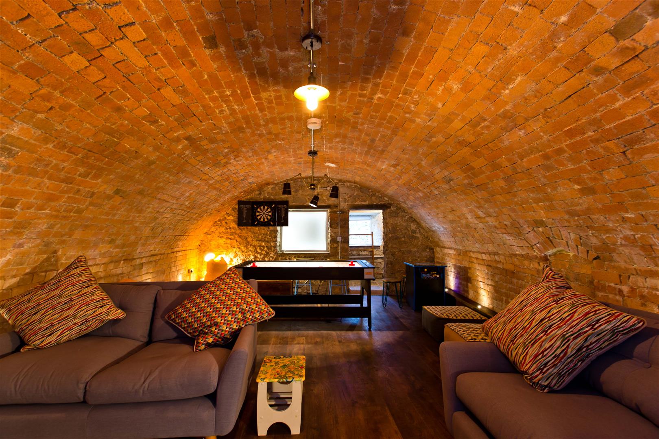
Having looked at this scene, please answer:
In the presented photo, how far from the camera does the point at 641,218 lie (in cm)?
265

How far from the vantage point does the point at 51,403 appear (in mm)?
2119

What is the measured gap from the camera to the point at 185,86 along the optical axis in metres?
2.90

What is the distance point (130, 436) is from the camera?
6.89ft

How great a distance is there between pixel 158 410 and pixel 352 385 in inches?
70.8

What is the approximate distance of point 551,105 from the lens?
8.12 ft

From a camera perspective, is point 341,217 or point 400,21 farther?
point 341,217

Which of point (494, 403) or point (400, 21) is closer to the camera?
point (494, 403)

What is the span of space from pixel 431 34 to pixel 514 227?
317 centimetres

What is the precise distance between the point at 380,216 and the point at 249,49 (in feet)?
21.7

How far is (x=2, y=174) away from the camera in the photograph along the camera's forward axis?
271cm

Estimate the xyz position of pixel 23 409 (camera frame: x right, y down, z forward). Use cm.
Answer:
(-208, 129, 210)

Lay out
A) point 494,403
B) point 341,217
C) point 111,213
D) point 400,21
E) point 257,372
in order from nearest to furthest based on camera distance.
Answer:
point 494,403, point 400,21, point 257,372, point 111,213, point 341,217

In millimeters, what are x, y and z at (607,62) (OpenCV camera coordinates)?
(1765, -996, 1964)

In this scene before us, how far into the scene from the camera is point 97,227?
4.33 metres

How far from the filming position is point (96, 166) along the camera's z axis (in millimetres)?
3445

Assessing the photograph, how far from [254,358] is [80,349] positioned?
4.78 feet

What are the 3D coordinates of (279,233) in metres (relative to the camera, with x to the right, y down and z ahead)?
(-1.37, 0.39, 8.45)

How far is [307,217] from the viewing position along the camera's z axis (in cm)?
862

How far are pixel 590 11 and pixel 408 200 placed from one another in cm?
555

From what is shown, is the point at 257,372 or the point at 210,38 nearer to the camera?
the point at 210,38

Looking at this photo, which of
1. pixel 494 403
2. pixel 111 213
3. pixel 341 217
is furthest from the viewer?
pixel 341 217

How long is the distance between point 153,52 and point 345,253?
6697 millimetres
